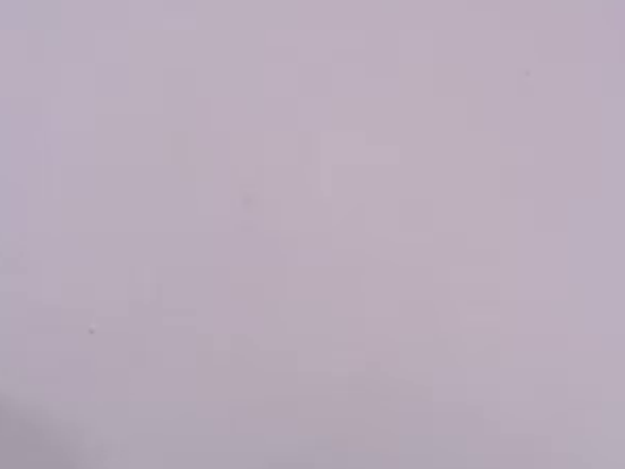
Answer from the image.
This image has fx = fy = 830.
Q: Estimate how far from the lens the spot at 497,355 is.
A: I'd estimate 23.3 cm.
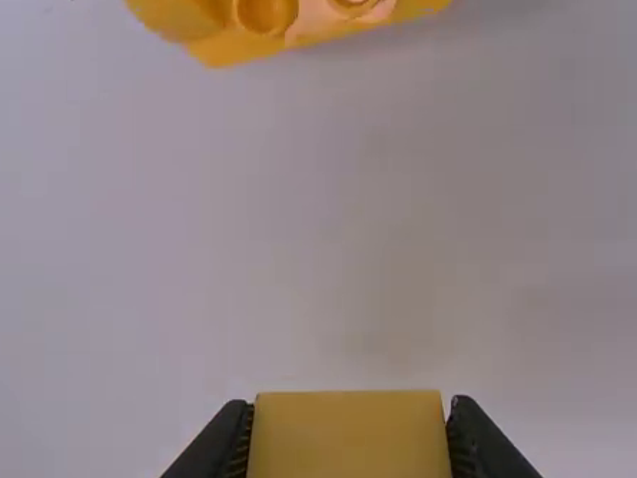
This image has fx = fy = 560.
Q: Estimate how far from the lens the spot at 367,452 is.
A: I'd estimate 8.7 cm.
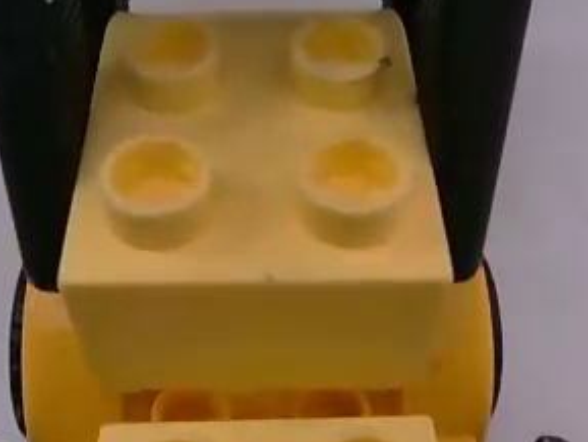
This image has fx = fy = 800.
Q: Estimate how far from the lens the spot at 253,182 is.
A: I'd estimate 7.3 cm.
